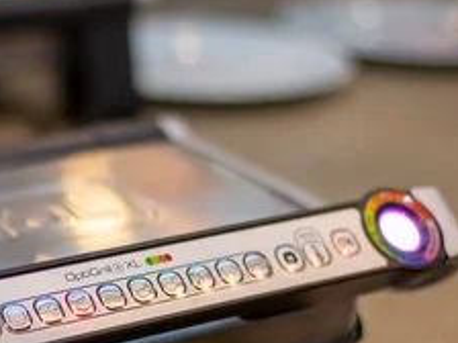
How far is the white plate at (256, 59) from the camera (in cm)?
150.4
